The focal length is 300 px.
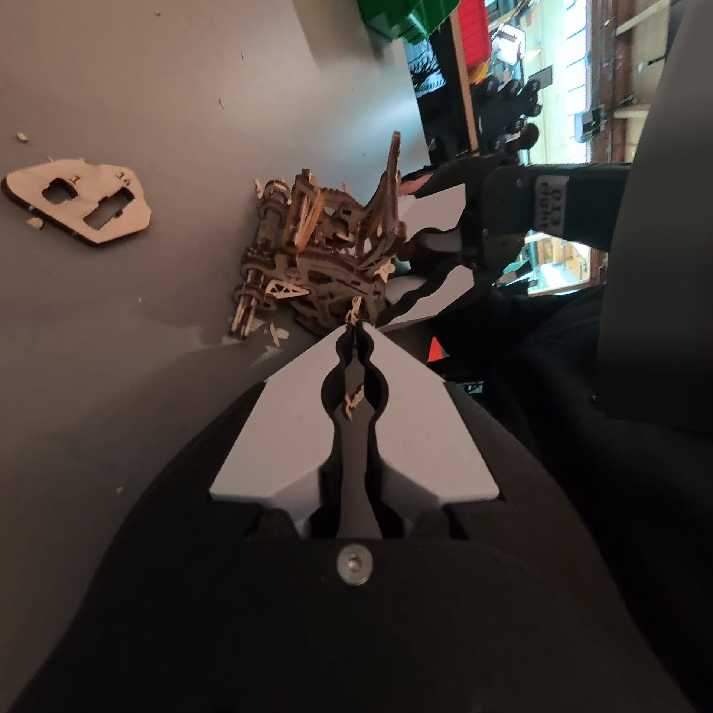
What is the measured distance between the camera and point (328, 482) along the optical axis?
71 millimetres

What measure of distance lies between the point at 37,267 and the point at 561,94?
676.1 centimetres

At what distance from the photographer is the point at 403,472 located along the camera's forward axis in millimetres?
68

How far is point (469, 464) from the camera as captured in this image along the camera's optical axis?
70 mm

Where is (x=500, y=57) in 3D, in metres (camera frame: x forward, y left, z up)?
(2.775, -1.332, 2.775)

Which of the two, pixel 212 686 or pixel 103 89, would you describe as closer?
pixel 212 686

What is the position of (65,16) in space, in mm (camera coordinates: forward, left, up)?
(86, 84, 98)

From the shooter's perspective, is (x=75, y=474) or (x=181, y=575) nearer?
(x=181, y=575)

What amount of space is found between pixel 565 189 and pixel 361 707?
0.255 metres

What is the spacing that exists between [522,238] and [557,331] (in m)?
0.120

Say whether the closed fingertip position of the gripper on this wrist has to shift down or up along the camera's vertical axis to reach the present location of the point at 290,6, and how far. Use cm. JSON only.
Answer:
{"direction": "up", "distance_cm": 21.9}

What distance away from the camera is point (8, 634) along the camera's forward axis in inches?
2.43

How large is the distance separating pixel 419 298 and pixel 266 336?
0.118 meters

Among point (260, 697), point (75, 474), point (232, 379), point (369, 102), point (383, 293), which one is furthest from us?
point (369, 102)

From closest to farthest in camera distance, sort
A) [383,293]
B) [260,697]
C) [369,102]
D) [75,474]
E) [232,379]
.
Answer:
[260,697] < [75,474] < [232,379] < [383,293] < [369,102]

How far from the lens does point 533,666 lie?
0.129 feet

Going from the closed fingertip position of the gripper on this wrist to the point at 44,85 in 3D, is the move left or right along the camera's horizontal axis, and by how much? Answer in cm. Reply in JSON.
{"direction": "left", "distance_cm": 8.3}

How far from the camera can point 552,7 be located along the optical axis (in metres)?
4.172

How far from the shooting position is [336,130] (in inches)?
9.48

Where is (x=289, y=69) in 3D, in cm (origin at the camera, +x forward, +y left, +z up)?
(19.0, 4.3, 18.3)

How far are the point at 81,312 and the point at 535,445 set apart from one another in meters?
0.275

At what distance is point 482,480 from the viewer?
66 millimetres

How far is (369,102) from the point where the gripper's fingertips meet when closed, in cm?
31.6

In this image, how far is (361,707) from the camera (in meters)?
0.036

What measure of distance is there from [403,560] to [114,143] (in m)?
0.137

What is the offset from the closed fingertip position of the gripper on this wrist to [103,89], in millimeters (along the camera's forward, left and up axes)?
(-59, 78, 67)
